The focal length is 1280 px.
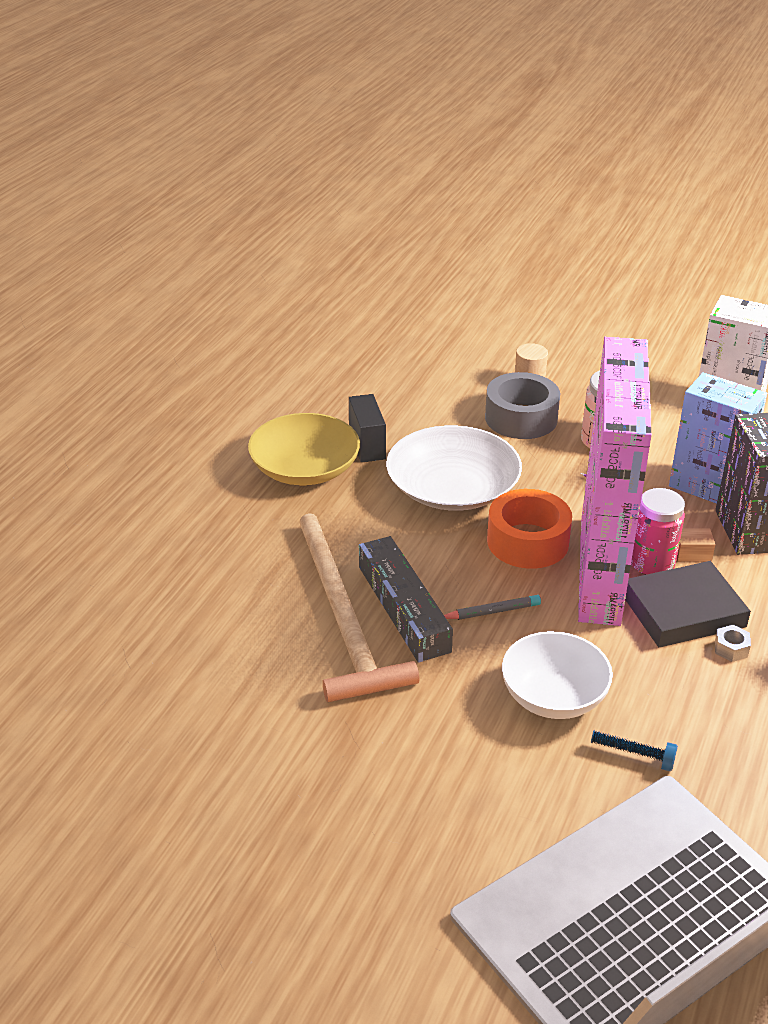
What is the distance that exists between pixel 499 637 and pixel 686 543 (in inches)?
11.53

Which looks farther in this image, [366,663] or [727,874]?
[366,663]

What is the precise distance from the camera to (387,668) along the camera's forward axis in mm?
1490

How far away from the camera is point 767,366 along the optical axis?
188.1 centimetres

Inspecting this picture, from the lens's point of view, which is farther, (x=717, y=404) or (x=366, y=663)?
(x=717, y=404)

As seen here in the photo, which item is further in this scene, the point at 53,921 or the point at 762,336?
the point at 762,336

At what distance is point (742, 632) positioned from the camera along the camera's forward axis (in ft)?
5.08

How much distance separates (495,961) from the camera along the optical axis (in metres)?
1.21

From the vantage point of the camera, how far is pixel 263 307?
7.252 ft

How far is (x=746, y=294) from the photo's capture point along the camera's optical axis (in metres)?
2.25

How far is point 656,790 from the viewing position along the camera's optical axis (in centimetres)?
136.8

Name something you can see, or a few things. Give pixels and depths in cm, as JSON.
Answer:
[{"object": "bowl", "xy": [304, 448], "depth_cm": 187.4}]

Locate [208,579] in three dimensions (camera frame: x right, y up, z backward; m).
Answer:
(-0.227, -0.087, -1.652)

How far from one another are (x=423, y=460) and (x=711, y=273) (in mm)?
799

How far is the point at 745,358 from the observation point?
6.142ft

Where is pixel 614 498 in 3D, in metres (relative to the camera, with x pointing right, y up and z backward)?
(0.264, 0.015, -1.466)

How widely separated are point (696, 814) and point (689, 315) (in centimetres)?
109.0

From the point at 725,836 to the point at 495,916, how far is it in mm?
262
